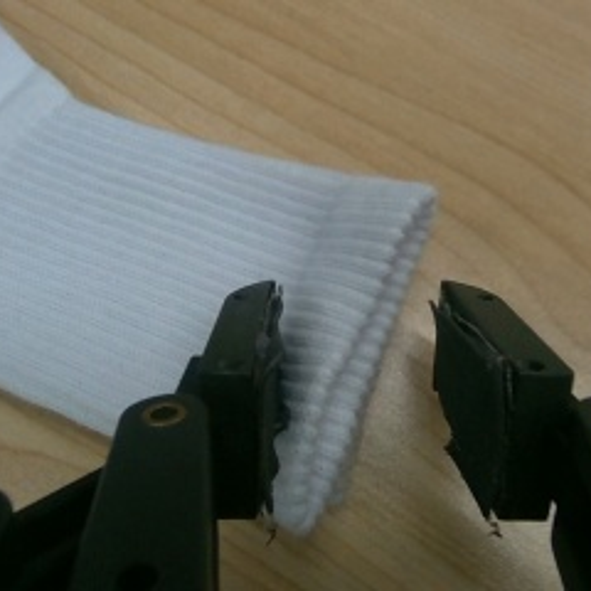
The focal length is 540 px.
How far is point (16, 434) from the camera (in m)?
0.120
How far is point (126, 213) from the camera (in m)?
0.133
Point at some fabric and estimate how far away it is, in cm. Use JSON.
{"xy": [30, 237], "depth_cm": 13.3}
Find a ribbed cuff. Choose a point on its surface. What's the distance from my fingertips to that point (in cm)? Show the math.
Where the fingertips would meet: at (354, 326), depth ~ 11.2 cm
Ribbed cuff: at (126, 217), depth ~ 13.2 cm
Ahead = object depth - fingertip depth = 13.2 - 11.2 = 2.0 cm
Right of the fingertips ~ -5.5 cm
Down from the fingertips ~ -2.6 cm
Distance = sqrt(ahead**2 + right**2 + down**2) = sqrt(2.0**2 + (-5.5)**2 + (-2.6)**2) = 6.4 cm
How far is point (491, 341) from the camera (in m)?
0.077
